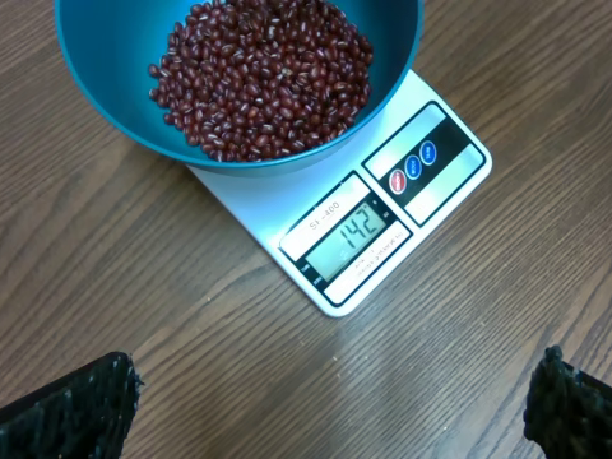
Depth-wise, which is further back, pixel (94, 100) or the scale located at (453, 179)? The scale located at (453, 179)
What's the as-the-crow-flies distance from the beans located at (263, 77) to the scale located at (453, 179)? 135 millimeters
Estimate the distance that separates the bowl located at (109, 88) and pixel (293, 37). 104 millimeters
